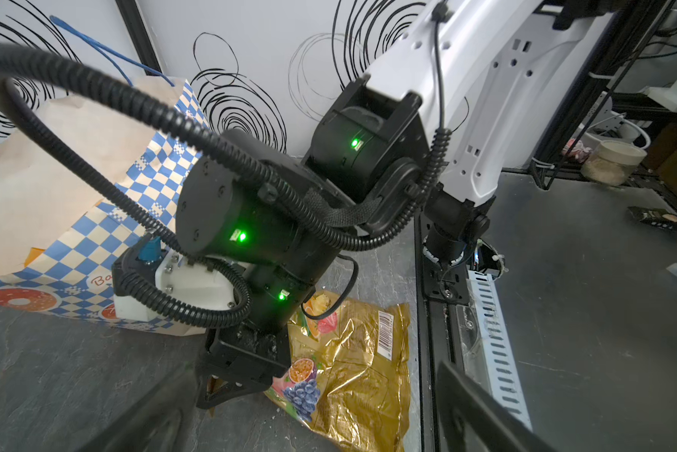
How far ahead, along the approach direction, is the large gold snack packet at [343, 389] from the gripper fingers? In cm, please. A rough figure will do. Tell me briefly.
The large gold snack packet at [343, 389] is 12 centimetres ahead.
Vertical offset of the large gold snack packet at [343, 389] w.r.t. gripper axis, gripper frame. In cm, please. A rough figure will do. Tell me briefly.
Roughly 19 centimetres down.
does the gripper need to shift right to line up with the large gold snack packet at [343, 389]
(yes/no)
Yes.
